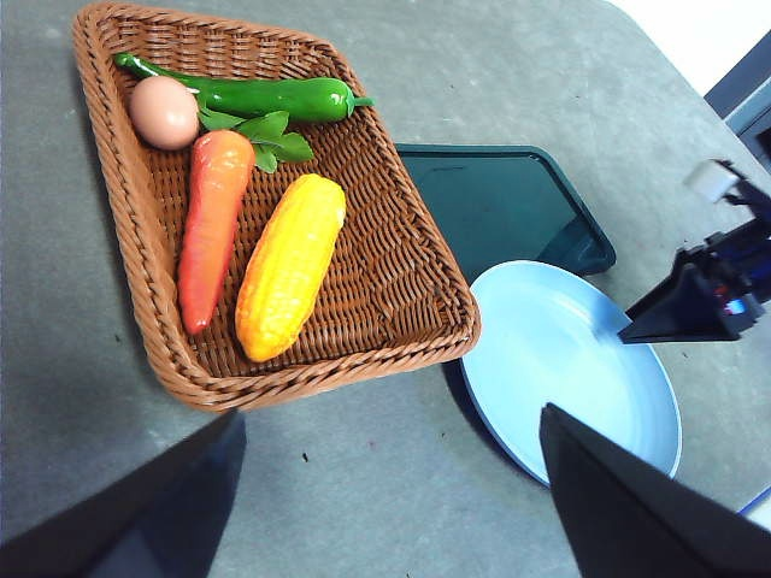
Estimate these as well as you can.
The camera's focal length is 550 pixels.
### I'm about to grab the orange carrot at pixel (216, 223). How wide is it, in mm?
approx. 29 mm

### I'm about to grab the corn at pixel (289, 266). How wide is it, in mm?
approx. 44 mm

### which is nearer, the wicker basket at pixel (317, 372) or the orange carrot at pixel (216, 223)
the wicker basket

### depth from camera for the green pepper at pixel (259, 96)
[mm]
approx. 402 mm

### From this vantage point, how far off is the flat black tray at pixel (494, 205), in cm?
approx. 53.3 cm

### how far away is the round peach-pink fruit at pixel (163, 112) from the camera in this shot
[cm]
approx. 35.4 cm

